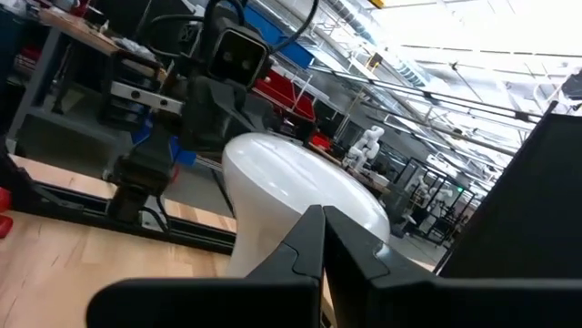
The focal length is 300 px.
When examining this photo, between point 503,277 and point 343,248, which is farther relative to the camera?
point 503,277

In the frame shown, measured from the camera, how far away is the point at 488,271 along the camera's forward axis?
1056 millimetres

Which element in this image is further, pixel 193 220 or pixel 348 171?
pixel 348 171

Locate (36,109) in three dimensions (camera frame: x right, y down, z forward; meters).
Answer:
(-1.497, -0.326, 1.718)

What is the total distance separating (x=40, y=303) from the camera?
0.32 meters

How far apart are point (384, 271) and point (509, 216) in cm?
128.7

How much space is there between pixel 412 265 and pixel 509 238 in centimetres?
125.6

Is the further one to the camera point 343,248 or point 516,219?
point 516,219

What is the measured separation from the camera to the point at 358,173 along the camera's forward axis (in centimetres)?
304.8

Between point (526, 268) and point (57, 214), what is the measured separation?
127.5 cm

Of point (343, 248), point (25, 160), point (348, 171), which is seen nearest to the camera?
point (343, 248)

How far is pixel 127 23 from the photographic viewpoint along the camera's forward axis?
109.75 inches

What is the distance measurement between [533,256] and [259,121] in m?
1.13

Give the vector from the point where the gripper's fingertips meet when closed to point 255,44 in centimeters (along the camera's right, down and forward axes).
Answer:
(-4.5, -13.4, 17.1)

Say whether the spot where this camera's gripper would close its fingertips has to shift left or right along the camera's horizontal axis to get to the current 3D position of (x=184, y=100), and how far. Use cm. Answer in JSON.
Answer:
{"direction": "left", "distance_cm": 10.4}

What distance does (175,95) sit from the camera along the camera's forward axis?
0.853 feet

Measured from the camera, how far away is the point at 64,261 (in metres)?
0.39

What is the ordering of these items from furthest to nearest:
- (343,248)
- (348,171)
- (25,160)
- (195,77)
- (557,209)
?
1. (348,171)
2. (557,209)
3. (25,160)
4. (195,77)
5. (343,248)

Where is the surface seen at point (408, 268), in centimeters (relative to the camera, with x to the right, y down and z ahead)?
(2.5, 2.2, 6.3)

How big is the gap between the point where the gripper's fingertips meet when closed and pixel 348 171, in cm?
298.2

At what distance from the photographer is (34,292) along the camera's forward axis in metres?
0.33

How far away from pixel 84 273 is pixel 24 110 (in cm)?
179.5

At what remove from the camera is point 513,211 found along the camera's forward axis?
1072mm

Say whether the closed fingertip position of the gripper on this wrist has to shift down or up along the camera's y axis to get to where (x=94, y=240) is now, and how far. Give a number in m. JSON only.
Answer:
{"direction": "down", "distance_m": 0.095}

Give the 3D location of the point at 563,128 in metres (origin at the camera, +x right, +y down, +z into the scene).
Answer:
(0.966, -0.130, 1.046)

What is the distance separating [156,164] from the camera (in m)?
0.49

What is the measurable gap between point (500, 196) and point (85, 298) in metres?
1.31
